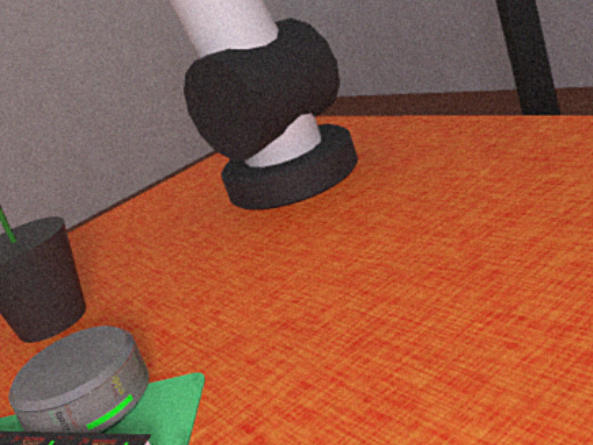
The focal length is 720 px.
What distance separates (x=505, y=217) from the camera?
1.745 feet

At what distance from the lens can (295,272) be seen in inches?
21.82

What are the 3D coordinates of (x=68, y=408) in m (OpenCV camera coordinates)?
(-0.133, 0.109, 0.418)

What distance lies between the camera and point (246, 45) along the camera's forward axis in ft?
2.170

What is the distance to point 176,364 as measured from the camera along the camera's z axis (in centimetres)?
48.6

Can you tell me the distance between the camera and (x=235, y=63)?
0.641 meters

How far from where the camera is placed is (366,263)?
53.3 centimetres

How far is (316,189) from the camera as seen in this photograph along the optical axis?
682mm

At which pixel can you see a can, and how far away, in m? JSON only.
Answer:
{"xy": [80, 383], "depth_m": 0.424}

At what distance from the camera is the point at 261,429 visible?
15.61 inches

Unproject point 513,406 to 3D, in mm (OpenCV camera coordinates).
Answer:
(101, 86, 357)
